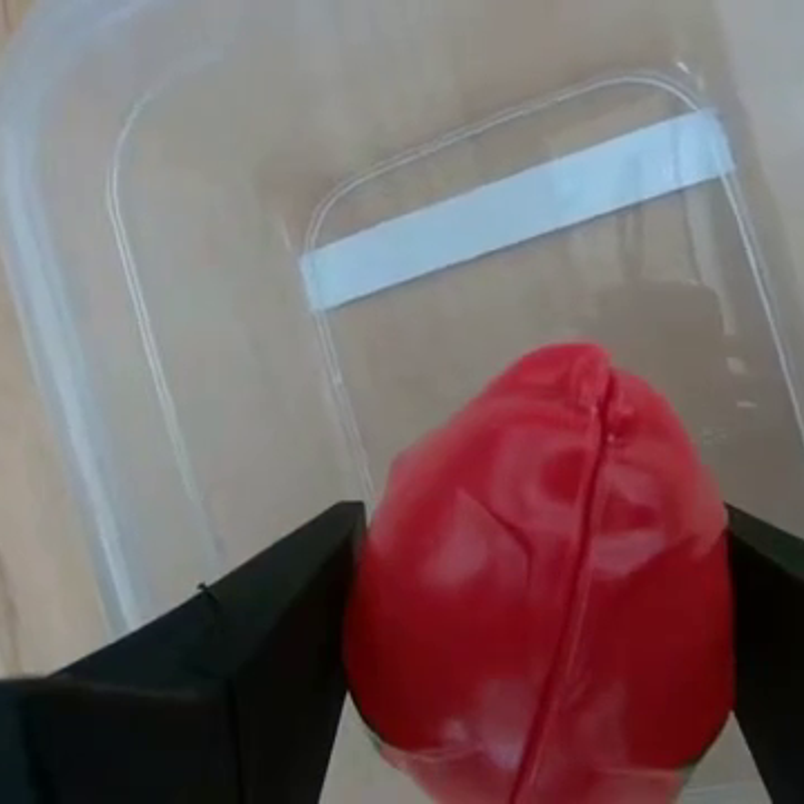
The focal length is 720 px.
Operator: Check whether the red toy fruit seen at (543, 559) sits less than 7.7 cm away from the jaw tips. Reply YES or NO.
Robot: YES
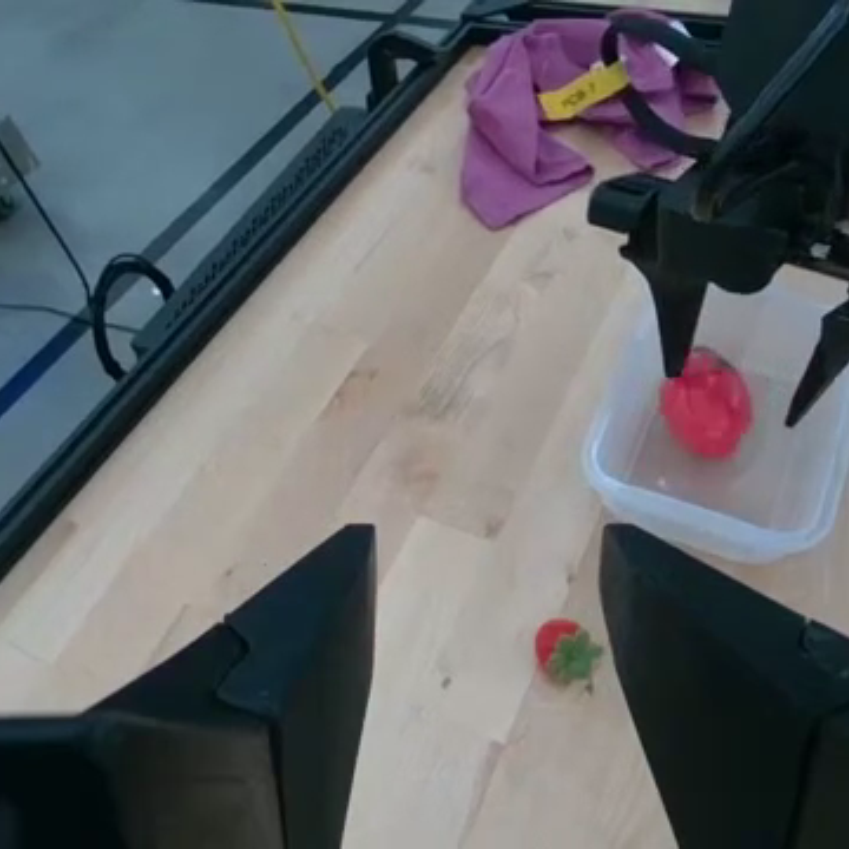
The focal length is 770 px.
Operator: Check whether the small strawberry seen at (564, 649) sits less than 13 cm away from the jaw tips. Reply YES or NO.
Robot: NO
